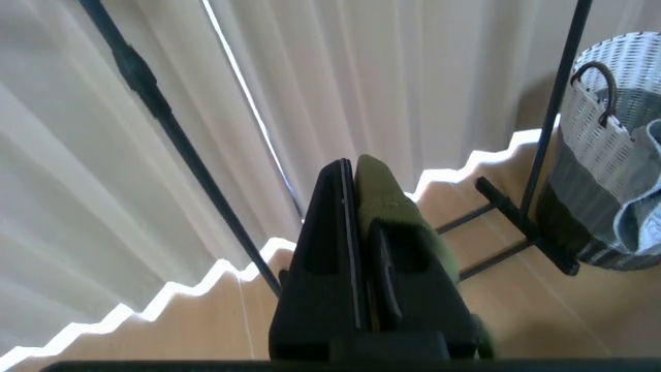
Prompt: So how far is the spot at pixel <59, 254> from the spot at pixel <327, 148>? (Unit: cm) Leave out the unit.
Response: 70.9

Prompt: Depth order question: does the spot at pixel <240, 284> come after the spot at pixel <386, 129> going away from the camera? Write 1 for yes and 0 for no.
Response: 1

Prompt: what is distance of the spot at pixel <87, 192> to the camera
(Unit: cm) Leave out the unit.
Response: 74.2

Prompt: Tell me the distance between the camera and the spot at pixel <595, 338>. (Unit: cm) Leave out the unit.
Response: 81.9

Prompt: Need depth of the spot at pixel <327, 148> from the camera. (Unit: cm) Leave out the unit.
Response: 84.6

Prompt: Need depth of the spot at pixel <624, 306> from the camera. (Unit: cm) Leave out the unit.
Response: 85.4

Prompt: Give the depth of the spot at pixel <59, 254> relative to the camera. (Unit: cm) Leave out the unit.
Response: 81.8

